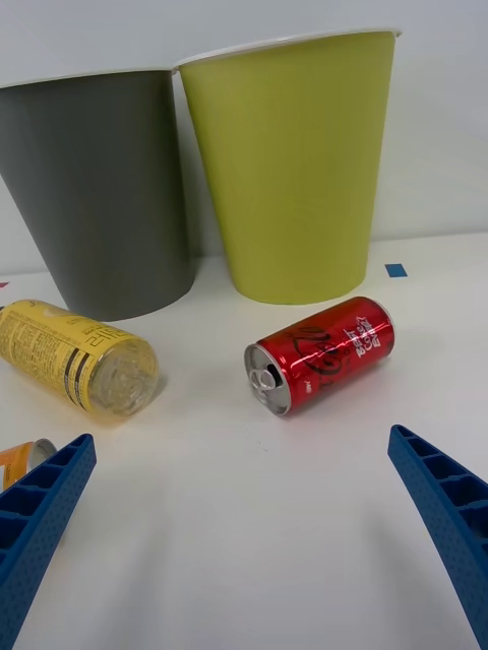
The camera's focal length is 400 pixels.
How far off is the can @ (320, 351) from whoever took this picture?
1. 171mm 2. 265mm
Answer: 2.
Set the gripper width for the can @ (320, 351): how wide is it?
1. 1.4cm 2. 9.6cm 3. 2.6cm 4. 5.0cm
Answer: 4.
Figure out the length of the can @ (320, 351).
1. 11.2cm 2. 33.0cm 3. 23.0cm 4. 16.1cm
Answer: 1.
